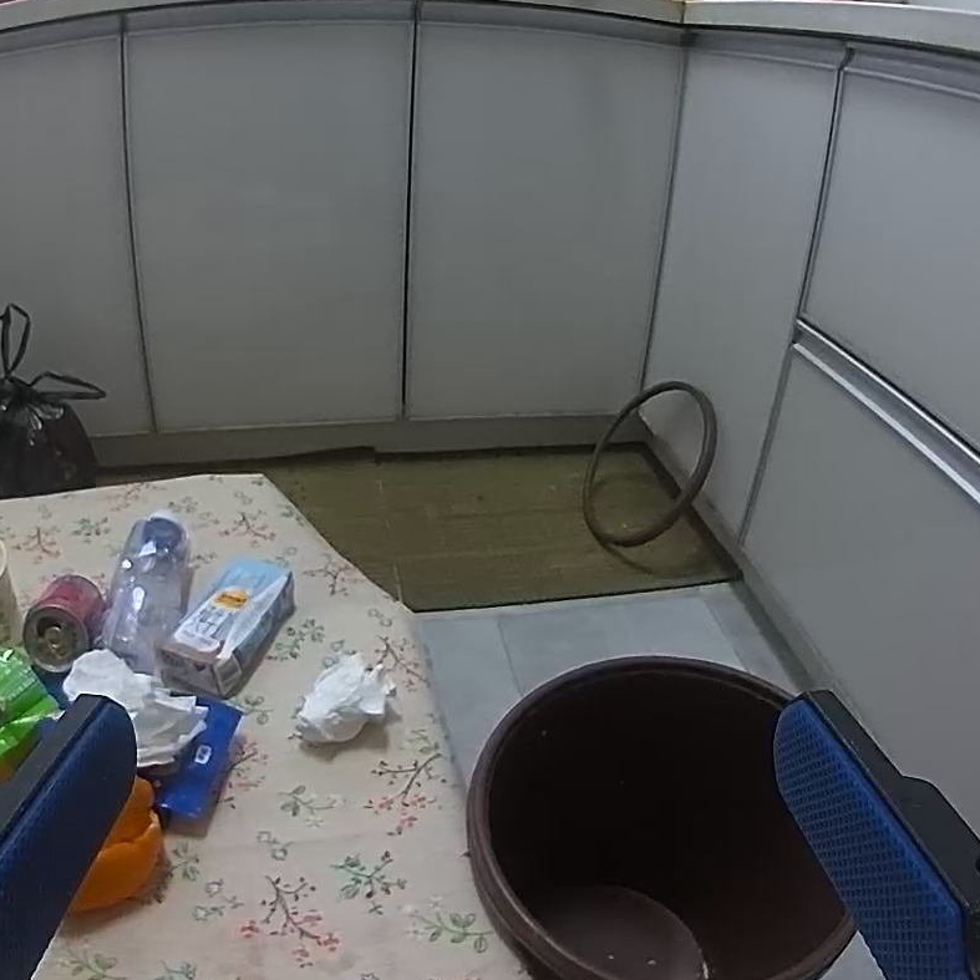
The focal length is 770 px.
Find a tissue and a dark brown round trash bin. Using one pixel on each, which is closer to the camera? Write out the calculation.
Tissue: pixel (346, 696), depth ≈ 46.4 cm
Dark brown round trash bin: pixel (638, 848), depth ≈ 59.7 cm
Depths: 46.4 < 59.7
Answer: tissue
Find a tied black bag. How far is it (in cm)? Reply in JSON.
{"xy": [29, 443], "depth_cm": 93.0}
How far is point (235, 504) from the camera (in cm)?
70.6
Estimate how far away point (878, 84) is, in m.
0.608
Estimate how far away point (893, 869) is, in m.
0.071
